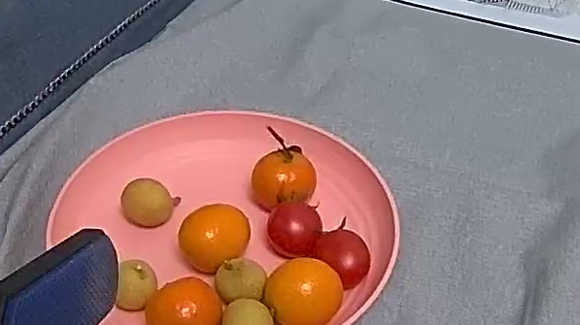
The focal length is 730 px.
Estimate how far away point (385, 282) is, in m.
0.358
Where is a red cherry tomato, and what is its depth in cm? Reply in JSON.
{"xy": [342, 248], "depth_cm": 37.8}
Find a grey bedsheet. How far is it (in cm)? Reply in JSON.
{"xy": [520, 147], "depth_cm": 49.4}
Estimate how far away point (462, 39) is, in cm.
60.7
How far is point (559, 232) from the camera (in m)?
0.423
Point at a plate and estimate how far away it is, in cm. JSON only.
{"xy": [202, 156], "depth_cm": 46.0}
